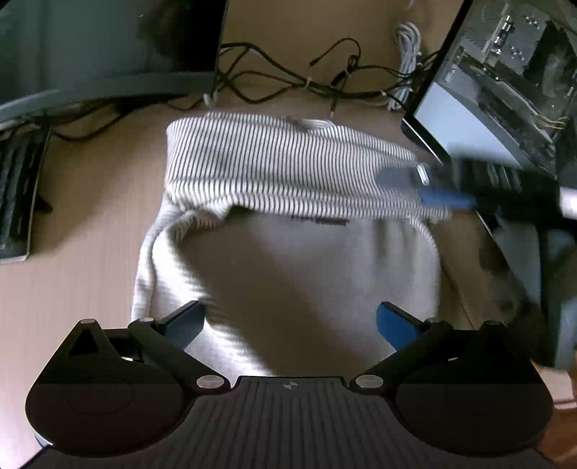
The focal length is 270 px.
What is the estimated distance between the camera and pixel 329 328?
184 millimetres

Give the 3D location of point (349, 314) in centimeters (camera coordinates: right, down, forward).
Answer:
(4.5, 5.7, 19.4)

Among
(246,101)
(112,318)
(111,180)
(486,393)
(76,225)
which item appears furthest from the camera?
(246,101)

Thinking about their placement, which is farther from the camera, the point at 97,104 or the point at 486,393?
the point at 97,104

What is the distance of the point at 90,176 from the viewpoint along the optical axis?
20.5cm

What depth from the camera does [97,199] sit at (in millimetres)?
195

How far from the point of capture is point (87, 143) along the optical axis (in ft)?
0.741

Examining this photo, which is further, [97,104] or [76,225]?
[97,104]

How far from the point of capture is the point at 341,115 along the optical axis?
1.300 feet

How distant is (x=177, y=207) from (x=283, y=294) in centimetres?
10.4

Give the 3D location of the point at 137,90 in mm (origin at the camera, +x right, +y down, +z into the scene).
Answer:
(-104, -101, 142)

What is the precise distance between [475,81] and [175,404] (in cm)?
48.7

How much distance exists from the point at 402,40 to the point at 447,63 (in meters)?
0.089

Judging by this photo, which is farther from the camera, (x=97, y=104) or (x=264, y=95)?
(x=264, y=95)

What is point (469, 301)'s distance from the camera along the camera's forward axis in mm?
248

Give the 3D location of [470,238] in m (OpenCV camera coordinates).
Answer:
(0.250, 0.000, 0.315)

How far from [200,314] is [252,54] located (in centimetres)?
34.1

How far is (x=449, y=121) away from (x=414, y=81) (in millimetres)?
114

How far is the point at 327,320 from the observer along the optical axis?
18.7 cm

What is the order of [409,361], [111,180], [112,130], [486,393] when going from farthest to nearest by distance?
[112,130]
[111,180]
[409,361]
[486,393]

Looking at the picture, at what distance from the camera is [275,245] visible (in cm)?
20.8

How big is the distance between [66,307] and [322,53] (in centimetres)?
44.8

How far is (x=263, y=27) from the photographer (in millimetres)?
286
